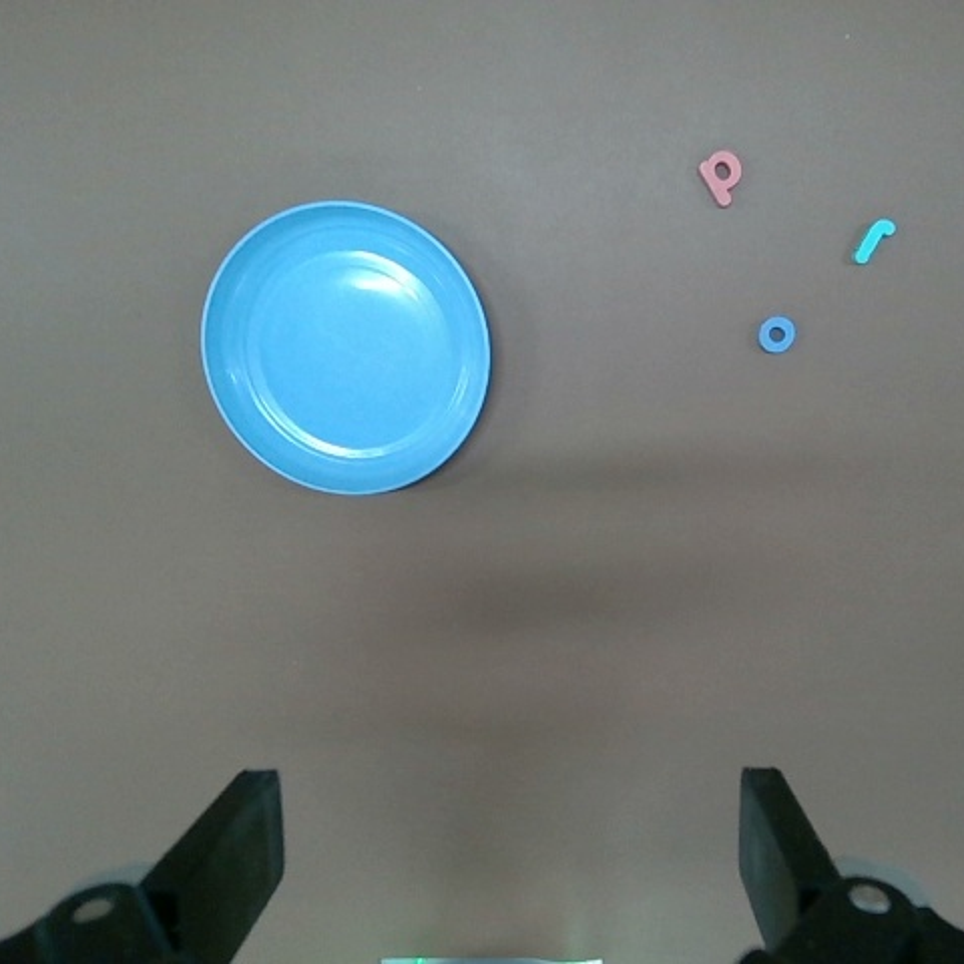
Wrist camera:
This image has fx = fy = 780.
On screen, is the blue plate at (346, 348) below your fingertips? No
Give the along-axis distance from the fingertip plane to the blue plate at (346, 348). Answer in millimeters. 395 mm
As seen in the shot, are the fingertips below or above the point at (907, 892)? Above
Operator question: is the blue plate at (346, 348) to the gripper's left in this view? Yes
